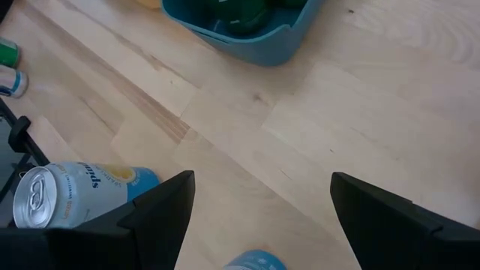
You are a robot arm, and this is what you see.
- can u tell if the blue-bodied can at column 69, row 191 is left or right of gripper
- Left
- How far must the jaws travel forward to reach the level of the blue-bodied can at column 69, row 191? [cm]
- Approx. 7.0 centimeters
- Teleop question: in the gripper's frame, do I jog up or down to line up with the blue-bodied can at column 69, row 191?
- Down
